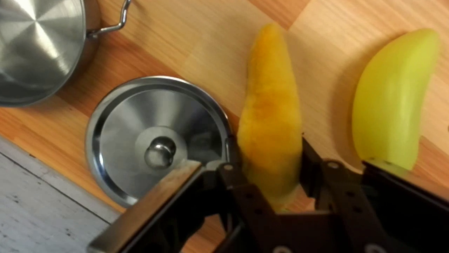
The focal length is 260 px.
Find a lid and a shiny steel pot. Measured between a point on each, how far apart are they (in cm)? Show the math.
Lid: pixel (158, 125), depth: about 17.2 cm
Shiny steel pot: pixel (50, 29), depth: about 16.1 cm
Gap across the image: about 8.8 cm
Depth gap = 17.2 - 16.1 = 1.1 cm
Distance = sqrt(gap across the image^2 + depth gap^2) = sqrt(8.8^2 + 1.1^2) = 8.9 cm
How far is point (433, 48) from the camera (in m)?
0.138
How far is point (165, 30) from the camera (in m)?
0.159
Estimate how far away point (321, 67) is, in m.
0.159
